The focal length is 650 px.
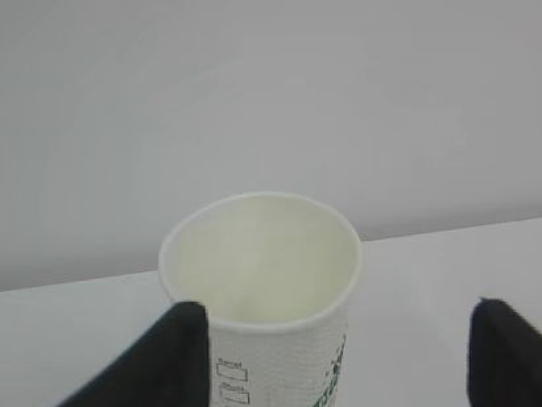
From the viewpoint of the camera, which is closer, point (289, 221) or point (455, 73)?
point (289, 221)

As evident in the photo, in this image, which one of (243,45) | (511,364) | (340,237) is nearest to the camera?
(511,364)

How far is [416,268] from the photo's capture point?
1.454ft

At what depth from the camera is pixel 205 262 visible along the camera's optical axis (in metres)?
0.29

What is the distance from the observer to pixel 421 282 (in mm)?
430

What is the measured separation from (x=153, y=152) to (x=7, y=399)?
0.16 m

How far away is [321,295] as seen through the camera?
0.30 m

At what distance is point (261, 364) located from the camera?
0.777 ft

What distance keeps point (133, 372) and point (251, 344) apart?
0.459 feet

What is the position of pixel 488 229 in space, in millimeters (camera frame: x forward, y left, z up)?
(480, -164, -20)

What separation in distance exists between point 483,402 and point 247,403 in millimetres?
160

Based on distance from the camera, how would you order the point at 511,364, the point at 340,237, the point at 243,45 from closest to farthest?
the point at 511,364 → the point at 340,237 → the point at 243,45

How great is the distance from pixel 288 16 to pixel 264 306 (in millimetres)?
174

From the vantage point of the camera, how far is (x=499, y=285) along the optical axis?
424 mm

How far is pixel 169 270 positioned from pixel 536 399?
188mm

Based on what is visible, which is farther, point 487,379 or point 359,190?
point 359,190

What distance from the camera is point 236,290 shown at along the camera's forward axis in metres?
0.32

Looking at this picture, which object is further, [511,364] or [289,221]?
[289,221]

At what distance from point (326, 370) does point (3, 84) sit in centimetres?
25.2

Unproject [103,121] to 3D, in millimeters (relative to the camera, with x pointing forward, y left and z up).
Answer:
(408, 102, 50)

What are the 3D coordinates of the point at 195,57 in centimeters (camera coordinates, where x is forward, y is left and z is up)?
(39.2, 4.5, 8.8)

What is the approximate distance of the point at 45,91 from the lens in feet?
1.28

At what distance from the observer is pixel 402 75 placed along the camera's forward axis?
0.42 m
